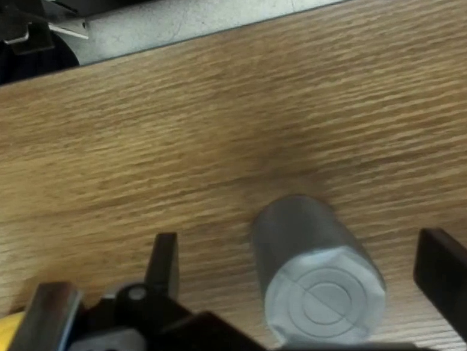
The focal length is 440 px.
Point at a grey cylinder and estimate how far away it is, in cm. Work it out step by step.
Pixel: (323, 288)
Opposite edges: (259, 281), (370, 260)
Size in the image = √((370 − 259)² + (281 − 260)²) = 113 px
Real size ≈ 3.8 cm
Depth = focal length × real size ÷ size in the image = 440 × 3.8 ÷ 113 = 14.8 cm
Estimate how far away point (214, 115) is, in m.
0.200
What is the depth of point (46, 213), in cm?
21.6
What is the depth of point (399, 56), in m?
0.191
